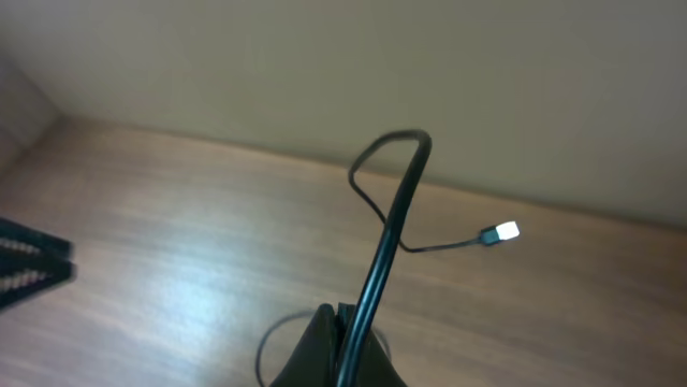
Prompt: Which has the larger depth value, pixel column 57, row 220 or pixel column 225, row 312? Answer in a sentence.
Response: Depth comparison of pixel column 57, row 220 and pixel column 225, row 312: the farther is pixel column 57, row 220.

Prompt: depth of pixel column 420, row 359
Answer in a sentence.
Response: Pixel column 420, row 359 has a depth from the camera of 46.4 cm.

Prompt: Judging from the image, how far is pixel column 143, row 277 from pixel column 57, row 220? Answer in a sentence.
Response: The Euclidean distance from pixel column 143, row 277 to pixel column 57, row 220 measures 24.2 cm.

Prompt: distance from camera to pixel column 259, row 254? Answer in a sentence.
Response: From where the picture was taken, pixel column 259, row 254 is about 57.3 cm away.

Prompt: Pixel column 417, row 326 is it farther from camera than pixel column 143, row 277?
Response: No.

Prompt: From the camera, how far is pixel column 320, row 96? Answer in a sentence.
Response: The camera sees pixel column 320, row 96 at a depth of 54.2 cm.

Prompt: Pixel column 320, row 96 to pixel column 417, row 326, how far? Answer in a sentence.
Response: The real-world distance between pixel column 320, row 96 and pixel column 417, row 326 is approximately 36.9 cm.

